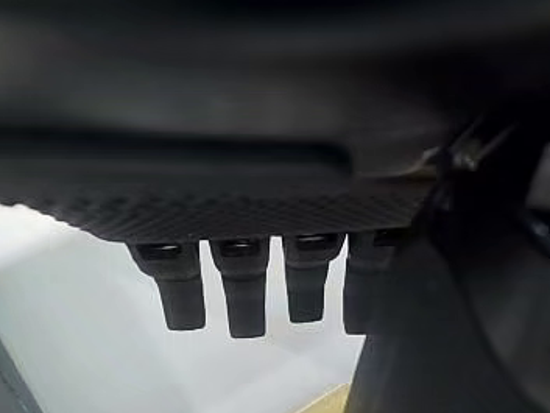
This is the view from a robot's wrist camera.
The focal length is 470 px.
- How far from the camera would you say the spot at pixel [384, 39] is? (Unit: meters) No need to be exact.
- Roughly 0.05 meters.
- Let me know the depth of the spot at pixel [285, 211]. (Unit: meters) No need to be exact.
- About 0.07 meters from the camera.
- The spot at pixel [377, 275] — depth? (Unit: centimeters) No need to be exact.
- It's 13 centimeters away.
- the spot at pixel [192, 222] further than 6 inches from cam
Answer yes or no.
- No
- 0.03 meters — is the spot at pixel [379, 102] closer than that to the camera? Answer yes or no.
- No
